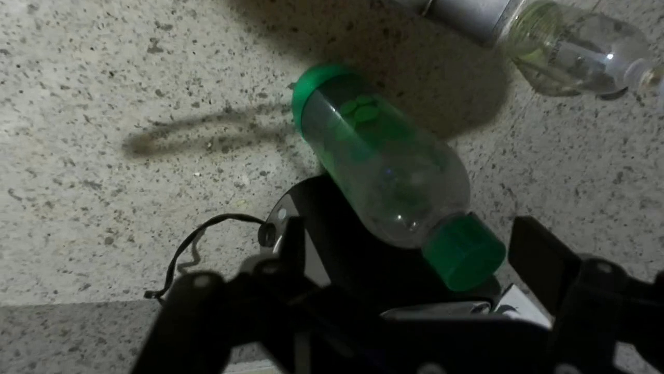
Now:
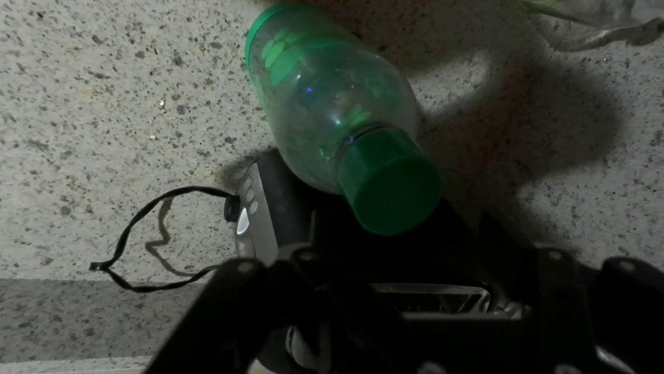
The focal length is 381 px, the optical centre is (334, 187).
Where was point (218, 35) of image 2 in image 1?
[266, 87]
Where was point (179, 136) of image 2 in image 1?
[221, 172]
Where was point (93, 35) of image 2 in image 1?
[156, 89]
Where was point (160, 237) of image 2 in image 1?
[191, 259]
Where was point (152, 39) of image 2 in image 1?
[208, 92]
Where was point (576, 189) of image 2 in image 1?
[553, 213]
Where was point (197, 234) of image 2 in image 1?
[225, 254]
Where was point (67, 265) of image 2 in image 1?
[103, 288]
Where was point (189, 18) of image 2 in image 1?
[242, 74]
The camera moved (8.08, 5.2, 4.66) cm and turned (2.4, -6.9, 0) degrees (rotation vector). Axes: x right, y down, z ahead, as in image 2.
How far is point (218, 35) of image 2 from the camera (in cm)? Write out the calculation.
In image 1: (266, 87)
Lens distortion: small
Corrected for the turn = (266, 87) rotated by (-2.4, 6.9, 0) degrees = (313, 105)
Disparity in x = 313 - 218 = 95 px
Pixels from centre = 313 - 334 = -21 px
Depth = (focal length · move right - pixels from centre · move ahead) / disparity = (381 · 8.08 - (-21) · 4.66) / 95 = (3078.48 - (-97.86)) / 95 = 3176.34 / 95 = 33.4 cm
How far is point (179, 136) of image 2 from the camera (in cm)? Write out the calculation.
In image 1: (221, 172)
Lens distortion: small
Corrected for the turn = (221, 172) rotated by (-2.4, 6.9, 0) degrees = (269, 188)
Disparity in x = 269 - 179 = 90 px
Pixels from centre = 269 - 334 = -65 px
Depth = (focal length · move right - pixels from centre · move ahead) / disparity = (381 · 8.08 - (-65) · 4.66) / 90 = (3078.48 - (-302.9)) / 90 = 3381.38 / 90 = 37.6 cm
